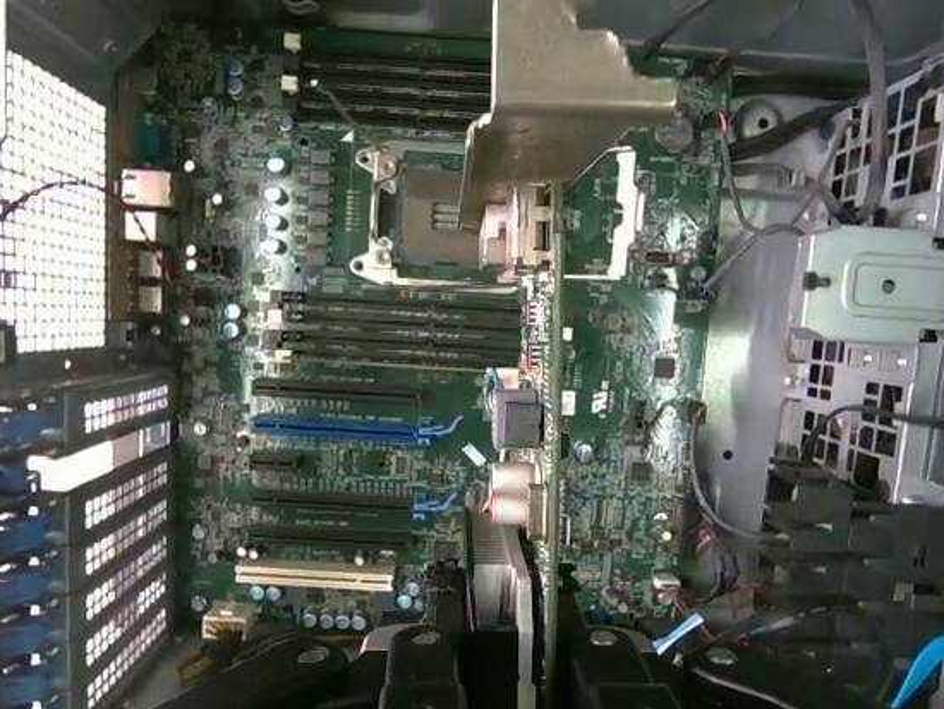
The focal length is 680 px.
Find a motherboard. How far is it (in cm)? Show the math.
Location: (388, 385)
Edges: (176, 320), (699, 361)
Apparent span = √((699 - 176)² + (361 - 320)²) = 525 px
Actual span ≈ 28.1 cm
Depth = focal length · actual span / apparent span = 680 · 28.1 / 525 = 36.4 cm
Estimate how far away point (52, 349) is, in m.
0.282
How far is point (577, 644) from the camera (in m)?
0.110
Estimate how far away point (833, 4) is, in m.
0.288
